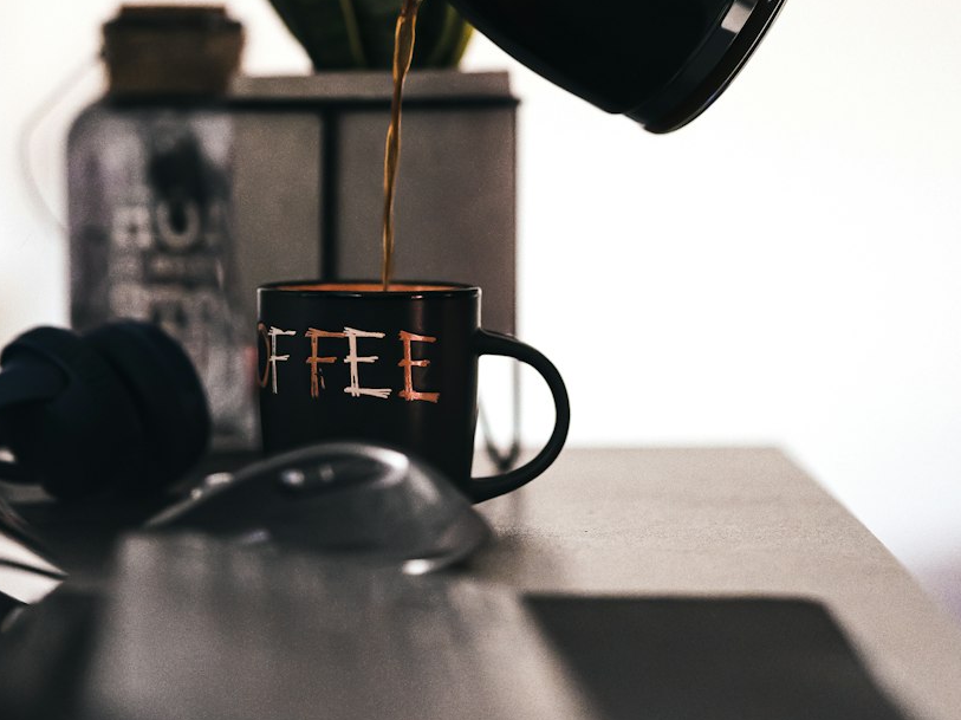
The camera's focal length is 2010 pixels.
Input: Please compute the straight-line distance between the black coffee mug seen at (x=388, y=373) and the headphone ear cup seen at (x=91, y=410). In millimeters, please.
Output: 131 mm
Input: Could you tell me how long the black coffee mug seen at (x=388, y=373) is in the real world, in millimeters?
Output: 118 mm
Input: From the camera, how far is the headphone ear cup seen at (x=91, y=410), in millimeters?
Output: 792 mm
